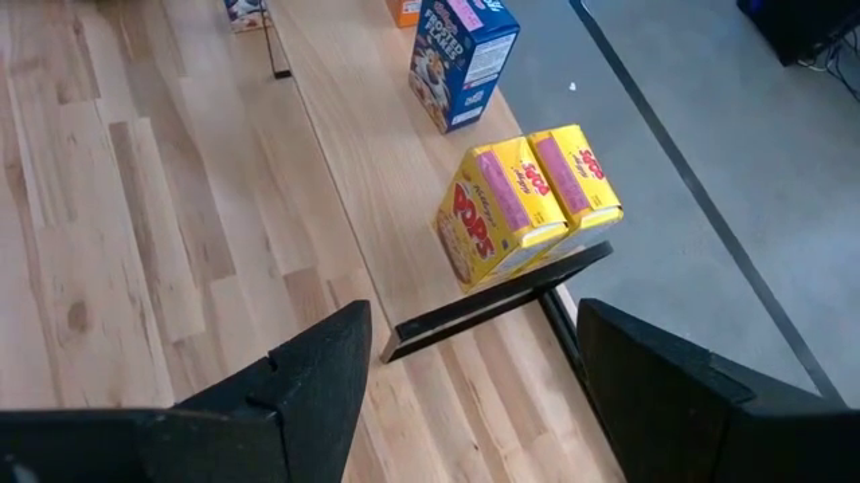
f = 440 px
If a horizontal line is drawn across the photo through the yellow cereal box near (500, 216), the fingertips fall below it.
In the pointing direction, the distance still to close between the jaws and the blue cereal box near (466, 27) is 0.256 meters.
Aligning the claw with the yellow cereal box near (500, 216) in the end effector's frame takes 0.028 meters right and 0.026 meters down.
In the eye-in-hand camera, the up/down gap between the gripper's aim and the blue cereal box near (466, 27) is 0.091 meters up.
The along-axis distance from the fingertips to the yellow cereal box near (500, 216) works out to 0.167 meters.
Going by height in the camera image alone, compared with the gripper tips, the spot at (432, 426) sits lower.
